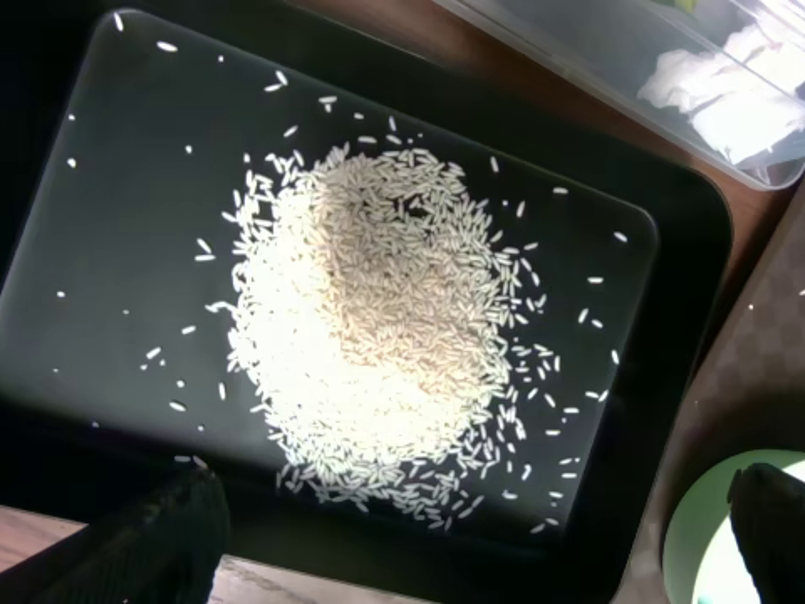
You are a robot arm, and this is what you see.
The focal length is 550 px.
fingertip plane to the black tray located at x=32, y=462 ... 8 cm
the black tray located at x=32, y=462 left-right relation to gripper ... left
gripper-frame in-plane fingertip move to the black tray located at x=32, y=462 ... 16 cm left and 7 cm down
